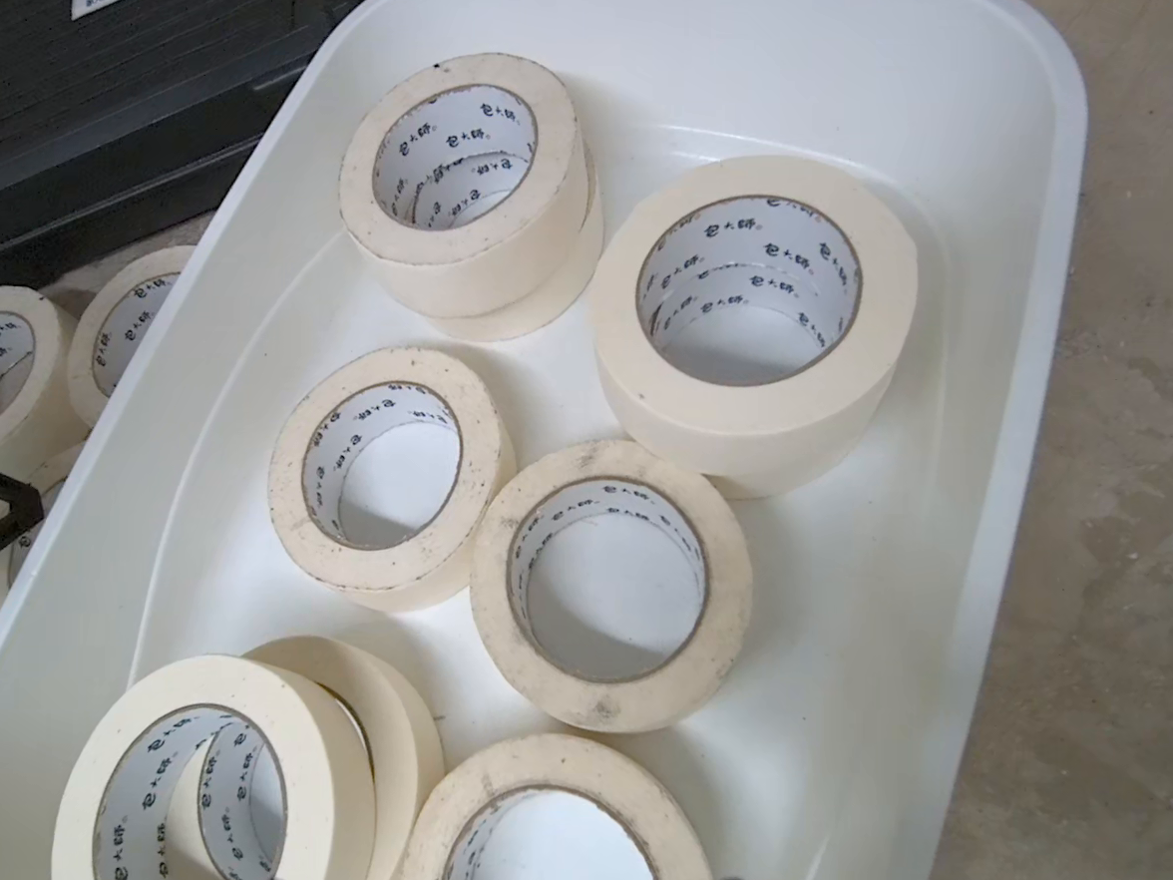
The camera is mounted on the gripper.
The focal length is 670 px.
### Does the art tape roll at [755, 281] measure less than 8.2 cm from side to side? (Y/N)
N

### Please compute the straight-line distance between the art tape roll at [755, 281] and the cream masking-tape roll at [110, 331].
35.9 cm

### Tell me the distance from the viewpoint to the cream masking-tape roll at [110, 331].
39.7 cm

